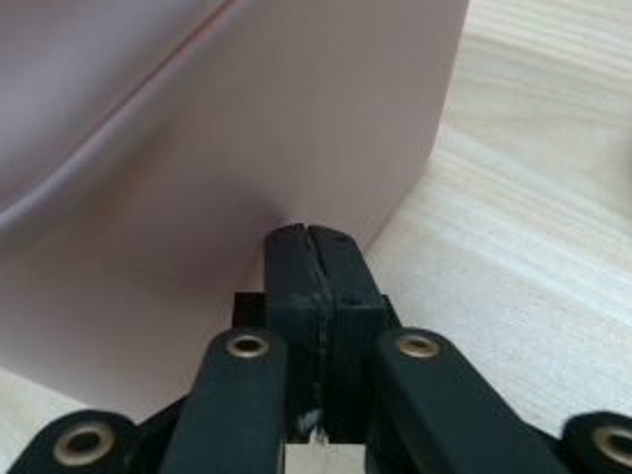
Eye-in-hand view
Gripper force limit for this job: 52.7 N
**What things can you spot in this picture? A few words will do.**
Black gripper, pinkish smooth-sided object, pale wooden surface

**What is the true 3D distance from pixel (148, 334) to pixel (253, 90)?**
4 cm

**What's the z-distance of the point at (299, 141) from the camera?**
9 cm

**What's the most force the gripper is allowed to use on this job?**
The gripper force limit is 52.7 N.

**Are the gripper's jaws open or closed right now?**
The gripper is closed, with its two fingers pressed together.

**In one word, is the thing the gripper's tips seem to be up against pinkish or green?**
Pinkish

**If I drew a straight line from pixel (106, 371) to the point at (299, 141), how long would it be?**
5 cm

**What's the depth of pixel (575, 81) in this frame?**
22 cm

